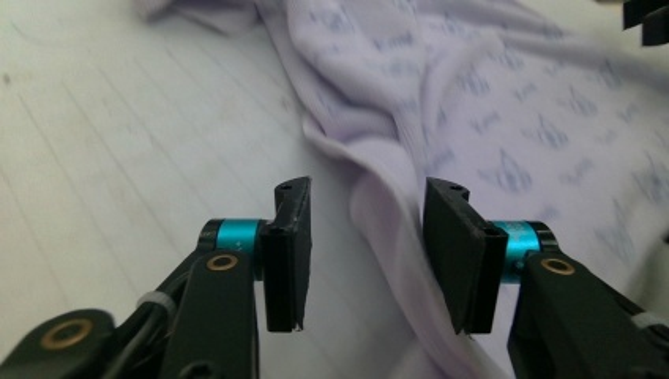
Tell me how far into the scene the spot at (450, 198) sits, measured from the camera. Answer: Its depth is about 9.1 cm.
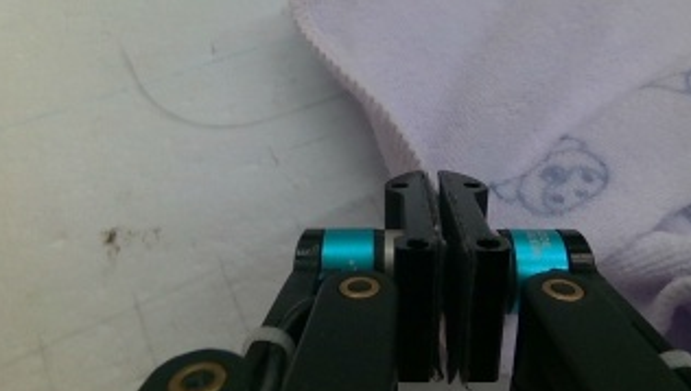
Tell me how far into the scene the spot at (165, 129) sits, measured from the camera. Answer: Its depth is about 12.7 cm.
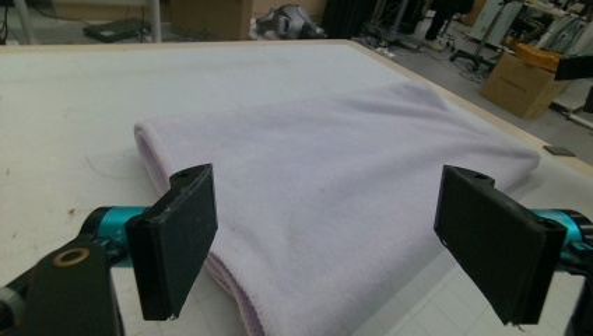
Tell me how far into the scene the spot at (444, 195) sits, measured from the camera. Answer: Its depth is about 9.7 cm.
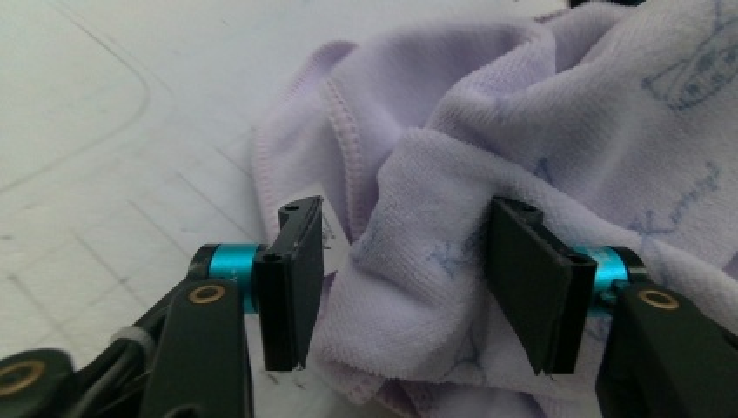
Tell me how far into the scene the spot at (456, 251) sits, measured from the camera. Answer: Its depth is about 9.8 cm.
